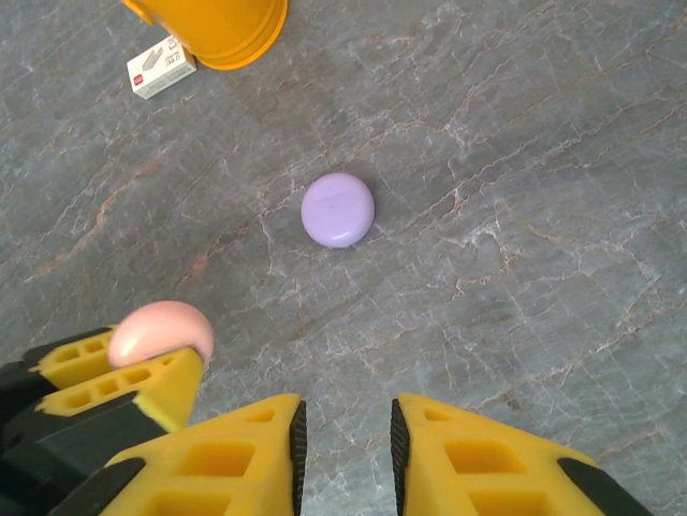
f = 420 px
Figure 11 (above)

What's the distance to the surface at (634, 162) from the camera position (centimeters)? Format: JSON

{"result_cm": 23.8}

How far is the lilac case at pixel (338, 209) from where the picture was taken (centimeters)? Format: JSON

{"result_cm": 26.9}

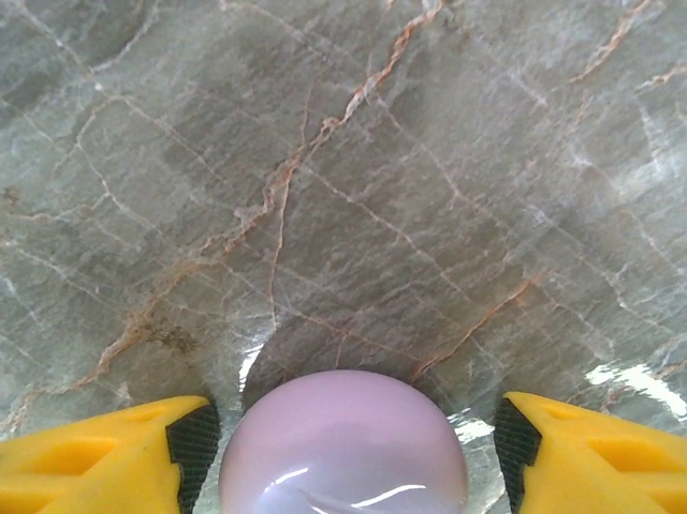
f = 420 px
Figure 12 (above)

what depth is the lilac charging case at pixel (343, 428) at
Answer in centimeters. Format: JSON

{"result_cm": 7.3}

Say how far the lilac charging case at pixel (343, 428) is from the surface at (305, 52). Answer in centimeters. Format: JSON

{"result_cm": 6.3}

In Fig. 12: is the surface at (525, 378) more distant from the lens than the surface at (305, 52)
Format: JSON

{"result": true}

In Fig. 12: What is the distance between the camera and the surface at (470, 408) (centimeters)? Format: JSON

{"result_cm": 9.3}

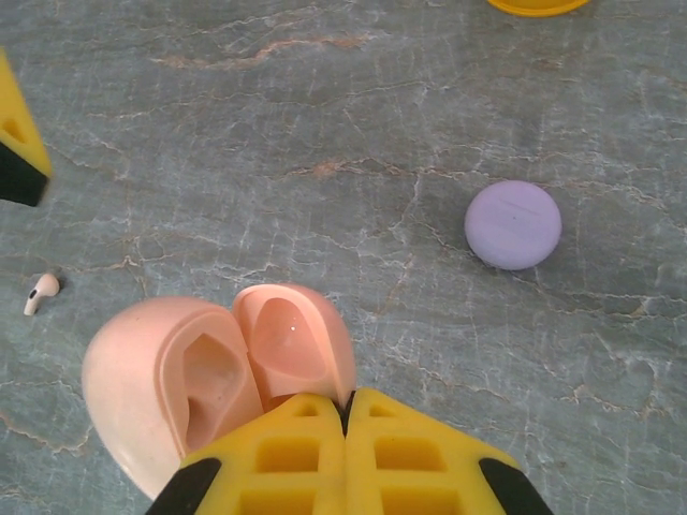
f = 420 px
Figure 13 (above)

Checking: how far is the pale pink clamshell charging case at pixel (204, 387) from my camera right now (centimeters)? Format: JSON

{"result_cm": 7.8}

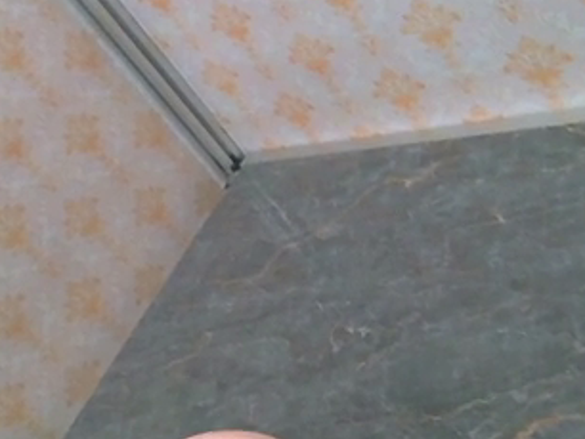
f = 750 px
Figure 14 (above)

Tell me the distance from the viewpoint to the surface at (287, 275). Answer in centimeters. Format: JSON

{"result_cm": 70.1}

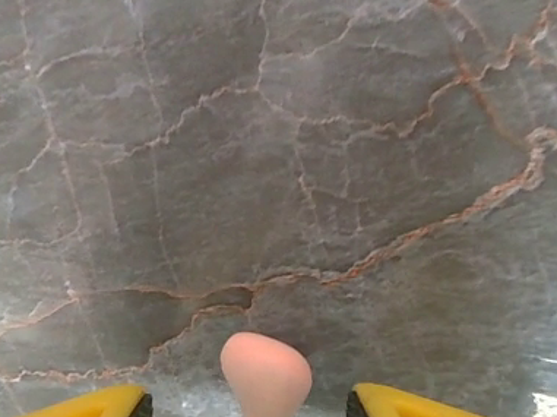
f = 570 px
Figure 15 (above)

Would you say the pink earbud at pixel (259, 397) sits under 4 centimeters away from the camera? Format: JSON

{"result": false}

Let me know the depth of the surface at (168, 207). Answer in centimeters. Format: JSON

{"result_cm": 10.5}

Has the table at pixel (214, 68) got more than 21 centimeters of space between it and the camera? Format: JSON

{"result": false}

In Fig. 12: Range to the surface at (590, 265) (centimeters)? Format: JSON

{"result_cm": 8.1}

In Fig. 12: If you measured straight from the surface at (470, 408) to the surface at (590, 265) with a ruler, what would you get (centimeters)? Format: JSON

{"result_cm": 4.0}

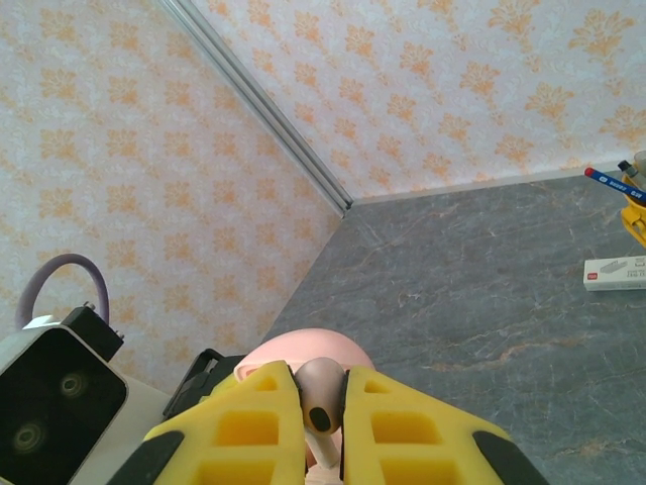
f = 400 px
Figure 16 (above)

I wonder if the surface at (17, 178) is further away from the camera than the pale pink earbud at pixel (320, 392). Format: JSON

{"result": true}

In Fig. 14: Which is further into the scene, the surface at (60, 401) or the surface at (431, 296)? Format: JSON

{"result": "surface at (60, 401)"}

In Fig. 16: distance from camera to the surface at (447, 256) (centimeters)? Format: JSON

{"result_cm": 57.9}

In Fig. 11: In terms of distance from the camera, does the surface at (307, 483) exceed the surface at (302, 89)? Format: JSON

{"result": false}

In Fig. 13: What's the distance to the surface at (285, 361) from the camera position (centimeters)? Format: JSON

{"result_cm": 8.4}

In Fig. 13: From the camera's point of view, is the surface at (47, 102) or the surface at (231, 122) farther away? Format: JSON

{"result": "surface at (47, 102)"}

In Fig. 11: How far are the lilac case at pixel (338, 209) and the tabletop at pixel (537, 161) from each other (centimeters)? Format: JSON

{"result_cm": 12.5}

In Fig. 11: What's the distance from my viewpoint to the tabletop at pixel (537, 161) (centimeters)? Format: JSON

{"result_cm": 25.5}

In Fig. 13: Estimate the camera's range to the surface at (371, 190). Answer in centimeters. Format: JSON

{"result_cm": 26.4}

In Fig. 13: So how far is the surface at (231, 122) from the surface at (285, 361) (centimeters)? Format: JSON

{"result_cm": 25.8}

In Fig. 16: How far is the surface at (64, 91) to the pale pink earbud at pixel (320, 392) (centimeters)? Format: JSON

{"result_cm": 73.3}

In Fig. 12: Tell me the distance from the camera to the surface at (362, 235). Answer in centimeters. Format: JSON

{"result_cm": 7.7}

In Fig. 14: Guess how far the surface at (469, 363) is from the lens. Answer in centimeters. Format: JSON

{"result_cm": 51.6}

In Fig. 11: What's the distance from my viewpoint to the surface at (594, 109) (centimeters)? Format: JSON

{"result_cm": 24.9}

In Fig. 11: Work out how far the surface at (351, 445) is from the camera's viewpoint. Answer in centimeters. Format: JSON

{"result_cm": 26.6}

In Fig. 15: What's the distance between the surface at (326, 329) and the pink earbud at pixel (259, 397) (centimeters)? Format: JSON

{"result_cm": 1.7}

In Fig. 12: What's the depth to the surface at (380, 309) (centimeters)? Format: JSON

{"result_cm": 8.3}

